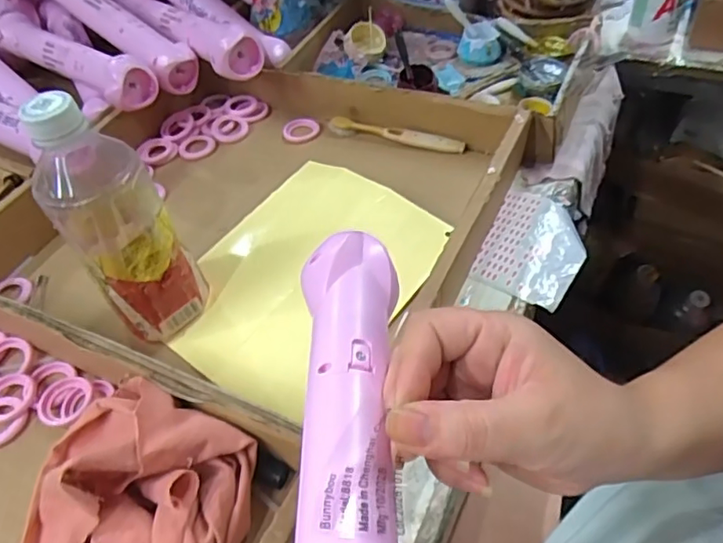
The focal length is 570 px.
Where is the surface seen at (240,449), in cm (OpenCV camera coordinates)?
(-7.0, 10.2, 32.9)

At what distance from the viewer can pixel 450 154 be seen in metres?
0.543

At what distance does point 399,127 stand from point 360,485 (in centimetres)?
41.2

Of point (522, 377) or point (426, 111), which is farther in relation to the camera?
point (426, 111)

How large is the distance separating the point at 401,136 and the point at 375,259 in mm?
292

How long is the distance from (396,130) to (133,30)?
28.5cm

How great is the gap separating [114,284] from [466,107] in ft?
1.088

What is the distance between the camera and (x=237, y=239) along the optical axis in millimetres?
480

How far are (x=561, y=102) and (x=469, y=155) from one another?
0.092m

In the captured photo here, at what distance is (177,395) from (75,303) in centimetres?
18.0

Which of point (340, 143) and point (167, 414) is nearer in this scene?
point (167, 414)

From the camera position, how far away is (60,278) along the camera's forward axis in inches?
18.85

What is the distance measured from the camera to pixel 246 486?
1.083 feet

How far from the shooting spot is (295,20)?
622mm

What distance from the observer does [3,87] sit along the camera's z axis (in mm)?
579

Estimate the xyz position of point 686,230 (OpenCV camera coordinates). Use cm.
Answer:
(46.9, -5.9, 82.5)

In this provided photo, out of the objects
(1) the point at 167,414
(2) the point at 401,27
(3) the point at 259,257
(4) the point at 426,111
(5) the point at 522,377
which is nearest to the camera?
(5) the point at 522,377

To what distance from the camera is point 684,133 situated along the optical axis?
86.0 cm

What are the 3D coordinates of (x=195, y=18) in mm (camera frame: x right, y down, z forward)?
(-165, -251, 567)

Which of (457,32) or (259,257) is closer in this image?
(259,257)

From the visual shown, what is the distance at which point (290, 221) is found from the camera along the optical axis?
1.576 ft

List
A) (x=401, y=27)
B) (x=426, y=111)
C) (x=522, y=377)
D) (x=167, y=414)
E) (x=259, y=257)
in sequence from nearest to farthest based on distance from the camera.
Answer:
(x=522, y=377)
(x=167, y=414)
(x=259, y=257)
(x=426, y=111)
(x=401, y=27)

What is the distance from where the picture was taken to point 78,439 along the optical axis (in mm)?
367
